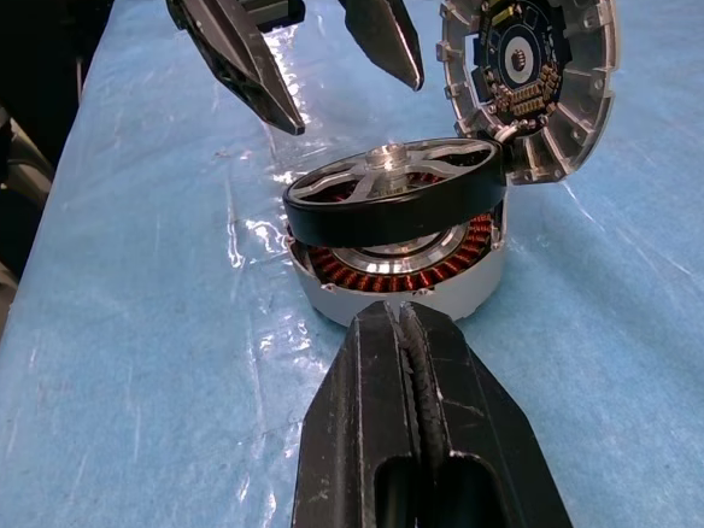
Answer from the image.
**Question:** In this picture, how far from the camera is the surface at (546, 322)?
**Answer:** 18.1 cm

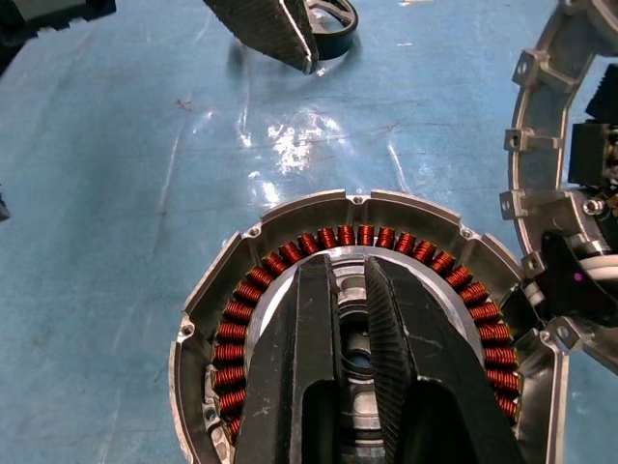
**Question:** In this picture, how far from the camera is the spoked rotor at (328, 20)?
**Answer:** 23.3 cm

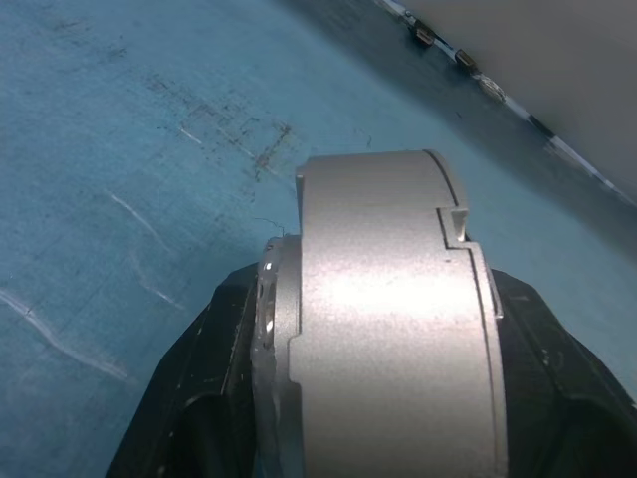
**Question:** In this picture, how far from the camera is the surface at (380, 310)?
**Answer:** 6.3 cm

